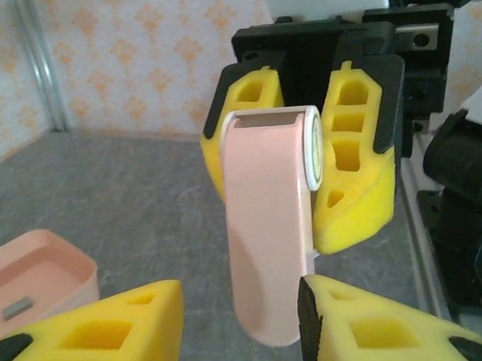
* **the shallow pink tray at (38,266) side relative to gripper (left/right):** left
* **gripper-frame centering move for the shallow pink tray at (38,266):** 23.8 cm left, 23.9 cm down
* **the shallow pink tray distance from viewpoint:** 44.4 cm
